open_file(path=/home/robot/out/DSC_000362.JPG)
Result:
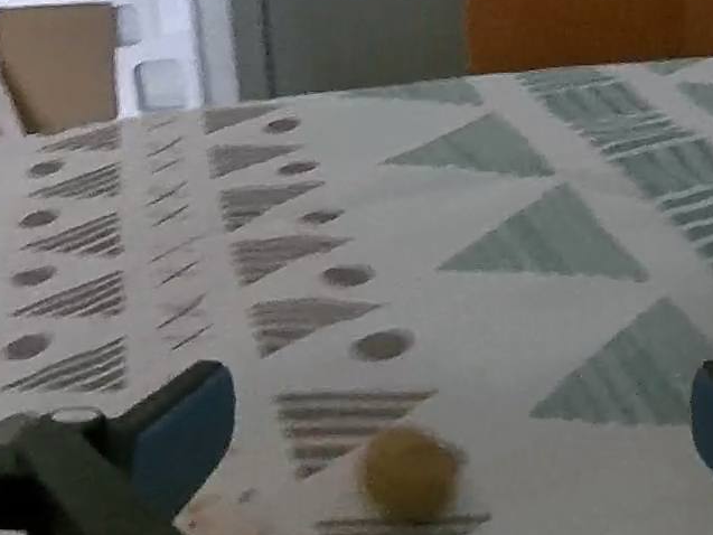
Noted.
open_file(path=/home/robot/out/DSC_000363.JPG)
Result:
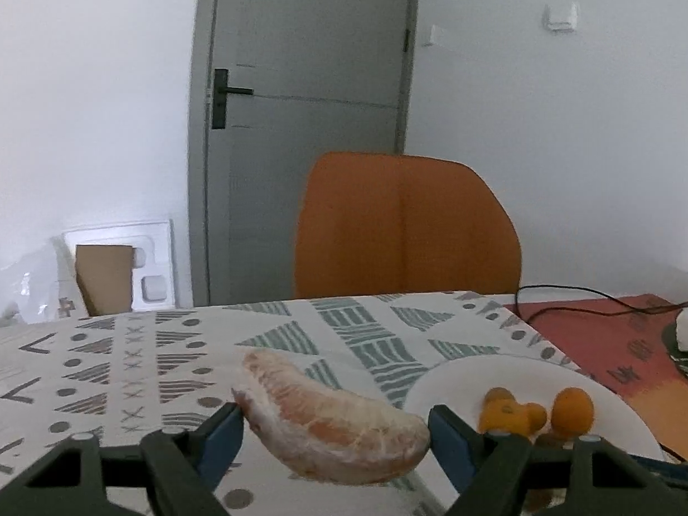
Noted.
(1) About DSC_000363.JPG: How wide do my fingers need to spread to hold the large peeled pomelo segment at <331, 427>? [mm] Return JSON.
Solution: {"answer_mm": 33}
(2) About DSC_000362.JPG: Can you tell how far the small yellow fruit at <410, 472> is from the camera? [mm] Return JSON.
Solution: {"answer_mm": 212}
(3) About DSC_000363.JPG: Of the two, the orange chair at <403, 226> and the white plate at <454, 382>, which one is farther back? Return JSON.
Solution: {"answer": "orange chair"}
